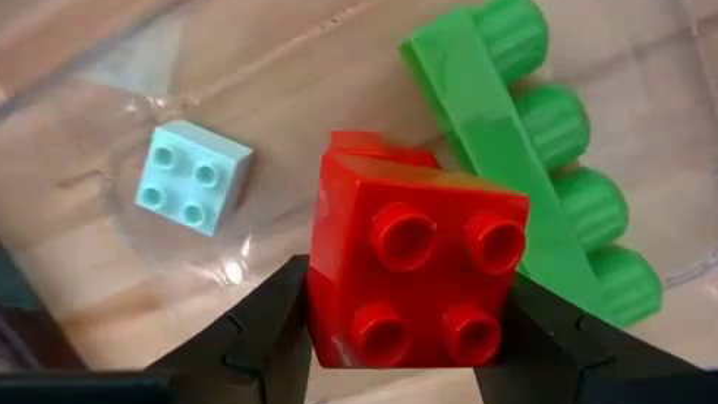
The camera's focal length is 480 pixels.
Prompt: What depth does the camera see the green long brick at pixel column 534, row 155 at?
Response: 142 mm

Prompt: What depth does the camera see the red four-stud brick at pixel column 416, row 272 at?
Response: 75 mm

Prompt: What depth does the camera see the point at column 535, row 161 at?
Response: 143 mm

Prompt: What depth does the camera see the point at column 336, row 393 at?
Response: 221 mm

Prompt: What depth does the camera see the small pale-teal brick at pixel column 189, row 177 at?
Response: 172 mm

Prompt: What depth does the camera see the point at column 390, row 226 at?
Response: 70 mm

